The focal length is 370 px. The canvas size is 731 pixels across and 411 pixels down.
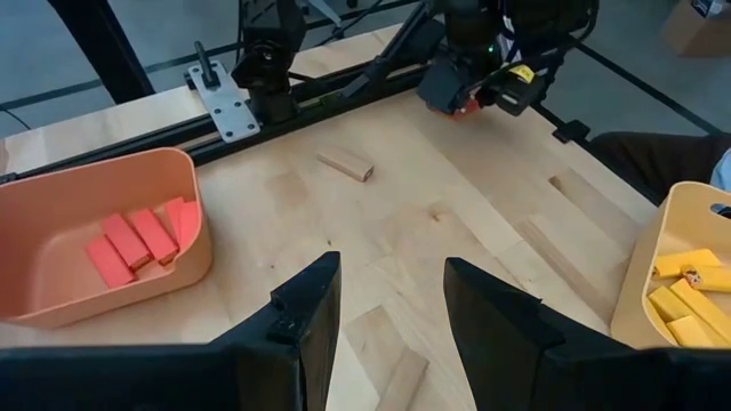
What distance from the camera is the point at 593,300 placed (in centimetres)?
39.1

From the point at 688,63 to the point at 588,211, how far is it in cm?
258.3

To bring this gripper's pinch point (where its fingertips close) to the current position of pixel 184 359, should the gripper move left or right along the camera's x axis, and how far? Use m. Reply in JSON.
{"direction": "left", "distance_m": 0.028}

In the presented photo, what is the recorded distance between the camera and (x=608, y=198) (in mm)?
475

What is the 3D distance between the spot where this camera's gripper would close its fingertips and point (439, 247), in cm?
32.5

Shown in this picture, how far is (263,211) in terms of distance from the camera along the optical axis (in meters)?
0.450

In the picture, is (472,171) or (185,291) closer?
(185,291)

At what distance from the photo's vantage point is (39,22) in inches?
83.56

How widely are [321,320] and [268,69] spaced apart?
0.424m

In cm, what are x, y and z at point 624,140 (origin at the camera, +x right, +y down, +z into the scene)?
(65.7, -17.6, 94.3)

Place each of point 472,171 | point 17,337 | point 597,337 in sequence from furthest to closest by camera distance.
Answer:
point 472,171, point 17,337, point 597,337

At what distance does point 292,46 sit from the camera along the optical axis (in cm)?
42.3

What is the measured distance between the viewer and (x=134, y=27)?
2.096 metres

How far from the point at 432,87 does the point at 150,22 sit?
2.355 metres

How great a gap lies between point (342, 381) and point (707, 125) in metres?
2.435

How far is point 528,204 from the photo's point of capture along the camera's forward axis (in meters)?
0.465

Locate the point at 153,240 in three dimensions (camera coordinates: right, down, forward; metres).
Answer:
(-0.235, 0.034, 0.402)

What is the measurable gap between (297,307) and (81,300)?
1.178 feet

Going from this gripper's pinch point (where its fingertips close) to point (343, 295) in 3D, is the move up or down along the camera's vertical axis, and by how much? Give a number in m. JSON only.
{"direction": "down", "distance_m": 0.071}

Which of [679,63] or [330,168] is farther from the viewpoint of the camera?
[679,63]

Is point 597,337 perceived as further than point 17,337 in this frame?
No

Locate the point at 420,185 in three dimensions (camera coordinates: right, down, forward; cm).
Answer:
(6.7, -3.1, 47.9)

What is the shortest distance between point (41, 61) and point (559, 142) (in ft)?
8.229

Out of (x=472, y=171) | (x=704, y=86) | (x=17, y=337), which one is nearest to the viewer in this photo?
(x=17, y=337)

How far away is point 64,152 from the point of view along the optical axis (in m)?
0.496

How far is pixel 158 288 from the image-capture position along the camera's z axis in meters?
0.359

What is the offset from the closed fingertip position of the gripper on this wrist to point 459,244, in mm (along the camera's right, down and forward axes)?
(95, 22, 319)
